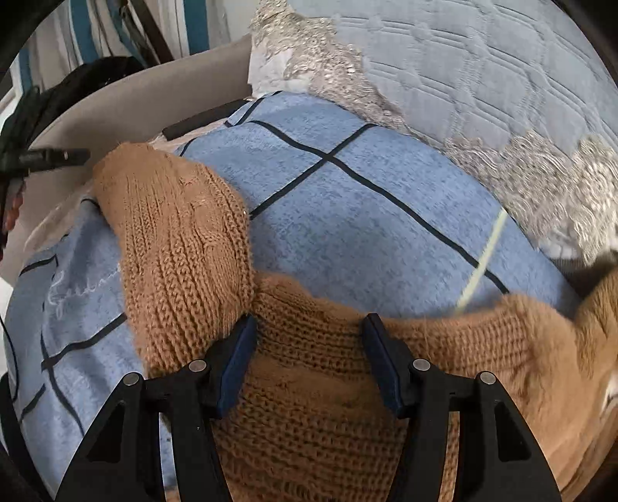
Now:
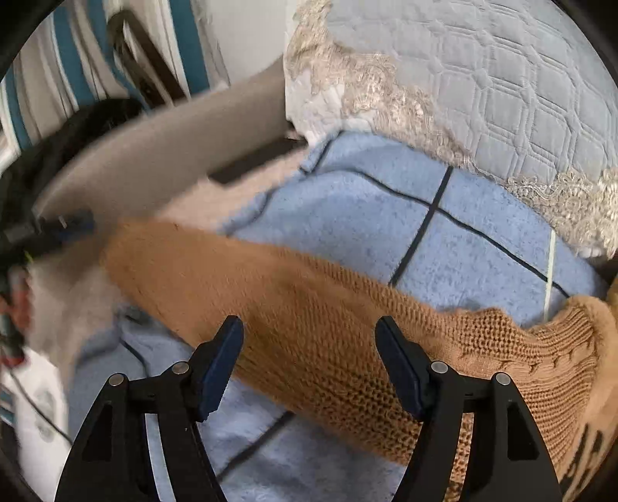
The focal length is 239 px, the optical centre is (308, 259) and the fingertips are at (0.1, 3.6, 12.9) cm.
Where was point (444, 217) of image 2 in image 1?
[336, 168]
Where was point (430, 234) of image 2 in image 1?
[309, 181]
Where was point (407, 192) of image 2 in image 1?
[306, 142]
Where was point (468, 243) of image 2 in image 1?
[357, 197]
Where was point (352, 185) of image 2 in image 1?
[255, 135]
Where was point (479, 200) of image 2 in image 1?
[394, 157]
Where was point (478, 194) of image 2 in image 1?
[395, 151]
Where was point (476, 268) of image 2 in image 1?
[355, 224]
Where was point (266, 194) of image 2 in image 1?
[186, 143]
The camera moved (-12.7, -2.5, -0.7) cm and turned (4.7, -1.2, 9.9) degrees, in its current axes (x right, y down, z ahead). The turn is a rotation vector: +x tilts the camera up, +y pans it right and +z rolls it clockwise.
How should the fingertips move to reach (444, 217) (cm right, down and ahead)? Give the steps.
Same point in image 1: (336, 168)
Lens distortion: too large to triangulate
Depth ~ 23.3 cm
Right of the camera ~ 15.3 cm
Down from the camera ~ -4.6 cm
From the fingertips = (right, down, depth) - fingertips = (15.3, -4.6, 23.3) - (0.1, 3.6, 12.9) = (15.2, -8.2, 10.4) cm
Between the fingers? no
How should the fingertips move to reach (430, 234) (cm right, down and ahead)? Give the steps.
Same point in image 1: (309, 181)
Lens distortion: too large to triangulate
Depth ~ 22.6 cm
Right of the camera ~ 12.9 cm
Down from the camera ~ -2.7 cm
From the fingertips = (right, down, depth) - fingertips = (12.9, -2.7, 22.6) - (0.1, 3.6, 12.9) = (12.8, -6.3, 9.7) cm
Between the fingers? no
